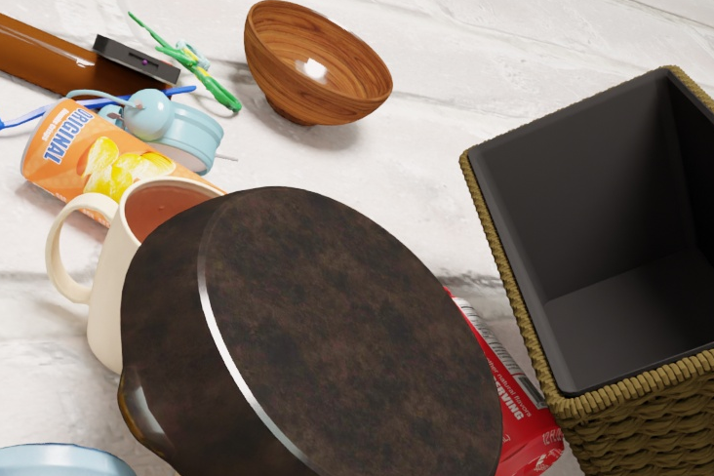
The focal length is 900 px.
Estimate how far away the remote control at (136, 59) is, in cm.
71.0
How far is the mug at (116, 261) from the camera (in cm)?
52.5
